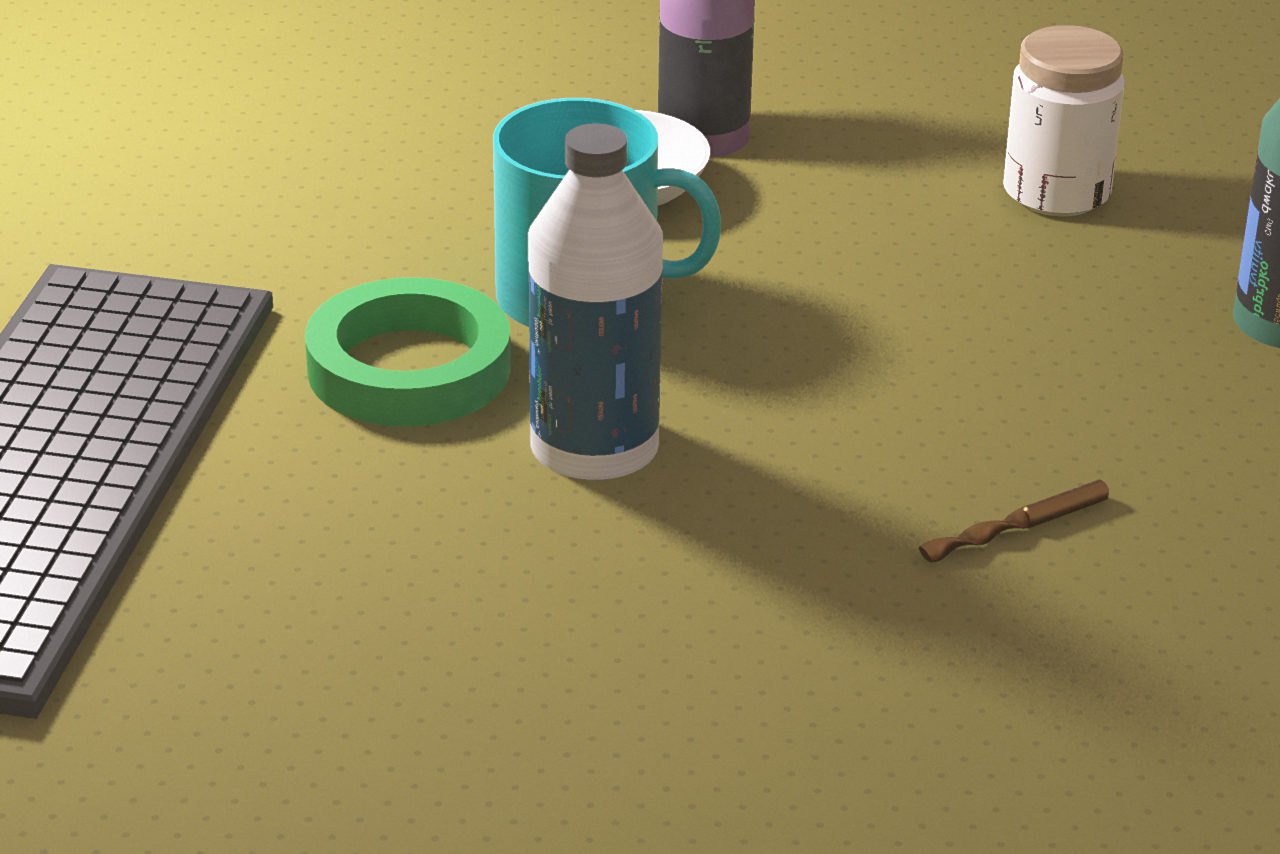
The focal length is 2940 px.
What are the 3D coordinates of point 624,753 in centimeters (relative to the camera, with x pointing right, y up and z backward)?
(-0.7, -14.8, -133.0)

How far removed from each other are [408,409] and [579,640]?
19.9cm

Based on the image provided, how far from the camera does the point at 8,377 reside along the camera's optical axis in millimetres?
1542

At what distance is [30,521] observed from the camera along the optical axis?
4.725 feet

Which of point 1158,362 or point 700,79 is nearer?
point 1158,362

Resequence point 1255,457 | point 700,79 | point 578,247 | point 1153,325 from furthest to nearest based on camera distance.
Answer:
point 700,79
point 1153,325
point 1255,457
point 578,247

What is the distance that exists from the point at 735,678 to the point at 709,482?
0.513 feet

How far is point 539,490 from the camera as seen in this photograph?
1.495 meters

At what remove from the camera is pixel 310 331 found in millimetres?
1570

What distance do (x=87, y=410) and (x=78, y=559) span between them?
127 mm

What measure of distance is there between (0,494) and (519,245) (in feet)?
1.032

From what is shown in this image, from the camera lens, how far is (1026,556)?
1455 mm

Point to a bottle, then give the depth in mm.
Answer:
(595, 316), 1447 mm

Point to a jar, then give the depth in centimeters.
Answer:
(1064, 120), 168.3 centimeters

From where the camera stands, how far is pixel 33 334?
5.173 ft

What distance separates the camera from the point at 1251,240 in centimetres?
159.8

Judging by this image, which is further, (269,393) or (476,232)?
(476,232)

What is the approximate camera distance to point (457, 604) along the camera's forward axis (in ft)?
4.650

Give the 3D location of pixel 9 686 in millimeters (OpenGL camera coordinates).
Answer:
(-287, -118, -1341)
